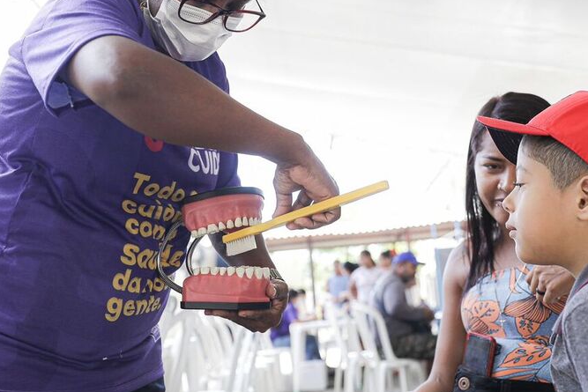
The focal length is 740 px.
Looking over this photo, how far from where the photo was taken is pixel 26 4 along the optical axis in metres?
8.78

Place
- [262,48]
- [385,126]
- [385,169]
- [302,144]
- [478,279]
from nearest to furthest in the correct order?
[302,144] → [478,279] → [262,48] → [385,126] → [385,169]

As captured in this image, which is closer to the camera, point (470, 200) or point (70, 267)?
point (70, 267)

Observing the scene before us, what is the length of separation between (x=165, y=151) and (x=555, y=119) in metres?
0.59

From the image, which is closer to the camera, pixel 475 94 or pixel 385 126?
pixel 475 94

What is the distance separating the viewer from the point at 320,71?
33.5 feet

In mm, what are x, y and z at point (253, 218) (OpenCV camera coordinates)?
(-61, 34, 1135)

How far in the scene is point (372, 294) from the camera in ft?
21.9

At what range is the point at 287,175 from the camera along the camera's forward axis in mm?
1044

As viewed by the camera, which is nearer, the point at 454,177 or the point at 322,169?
the point at 322,169

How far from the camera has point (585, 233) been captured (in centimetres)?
101

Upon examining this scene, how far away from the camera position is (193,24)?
1.23 metres

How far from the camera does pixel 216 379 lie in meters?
5.70

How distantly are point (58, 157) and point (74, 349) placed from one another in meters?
0.28

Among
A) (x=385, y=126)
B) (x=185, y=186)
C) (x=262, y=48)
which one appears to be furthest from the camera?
(x=385, y=126)

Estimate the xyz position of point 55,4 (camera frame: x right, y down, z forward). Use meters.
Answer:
(-0.33, -0.27, 1.04)

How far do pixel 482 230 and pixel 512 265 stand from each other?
0.13 meters

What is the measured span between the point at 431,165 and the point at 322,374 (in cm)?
778

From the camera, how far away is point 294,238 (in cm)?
1594

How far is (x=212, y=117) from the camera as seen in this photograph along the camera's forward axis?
88 cm

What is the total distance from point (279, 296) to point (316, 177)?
0.26m

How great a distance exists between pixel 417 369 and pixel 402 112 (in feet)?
20.0

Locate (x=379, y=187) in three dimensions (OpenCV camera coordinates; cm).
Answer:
(12, -1, 101)
